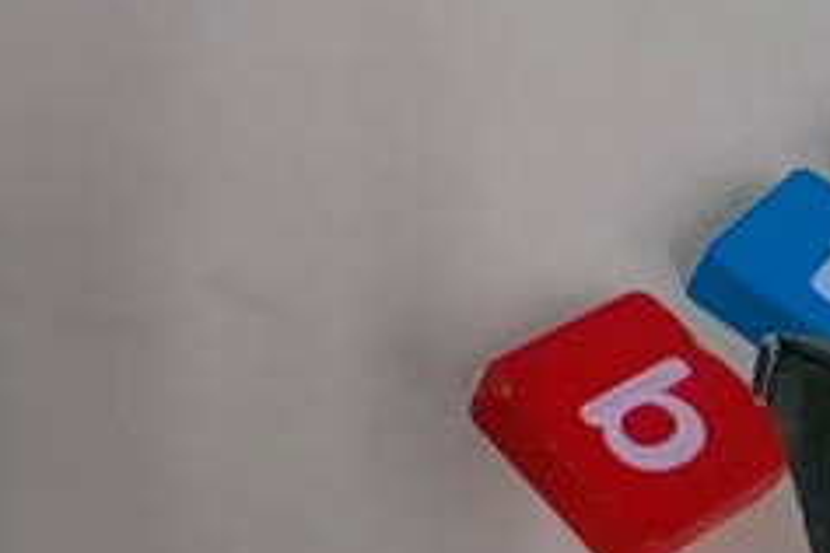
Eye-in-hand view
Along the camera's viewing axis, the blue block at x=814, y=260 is 0.211 metres out.
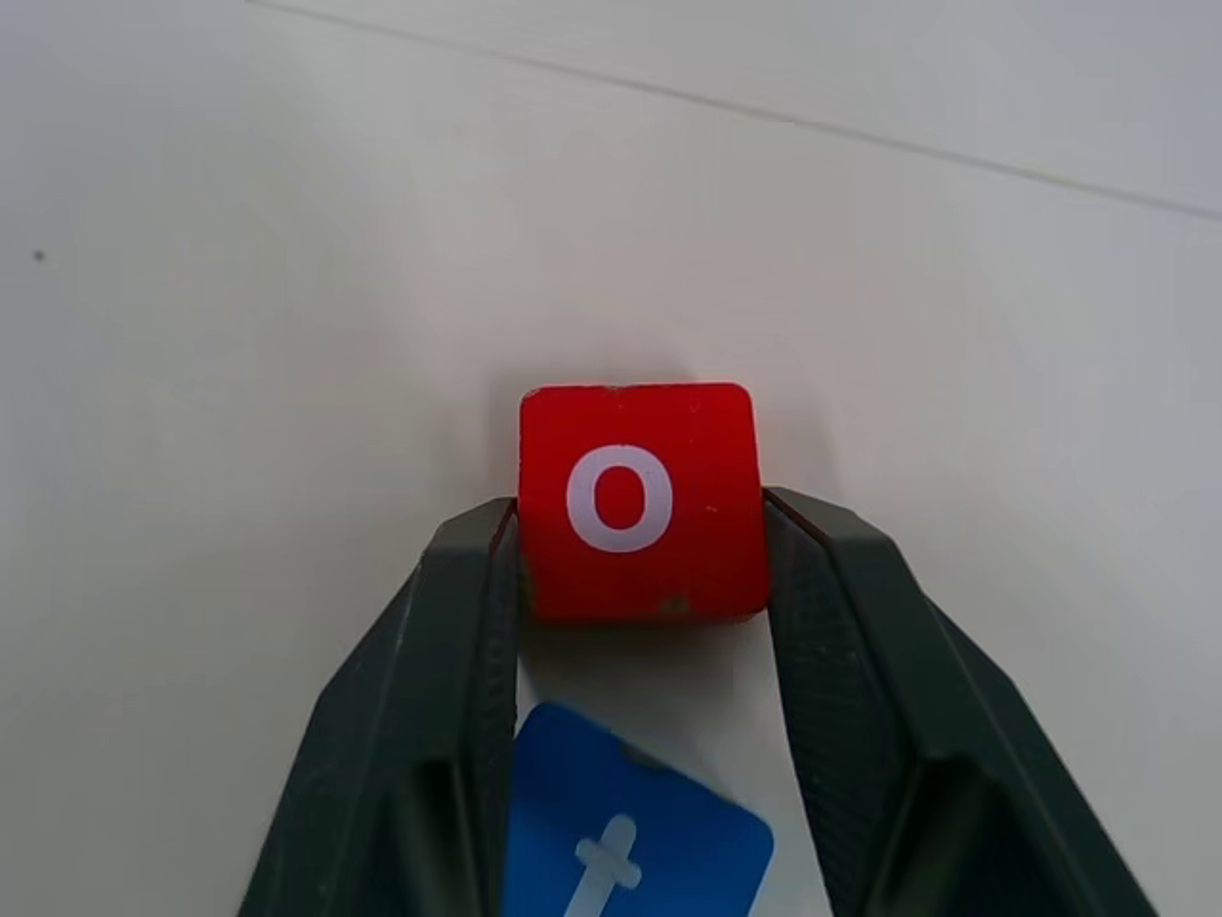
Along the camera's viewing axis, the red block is 0.095 metres out.
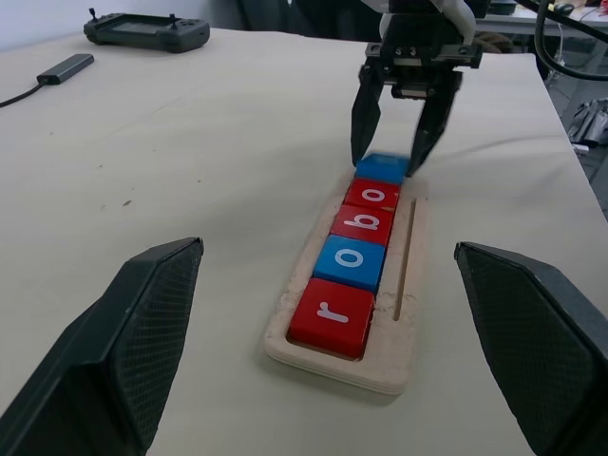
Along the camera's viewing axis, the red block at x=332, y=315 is 0.157 metres out.
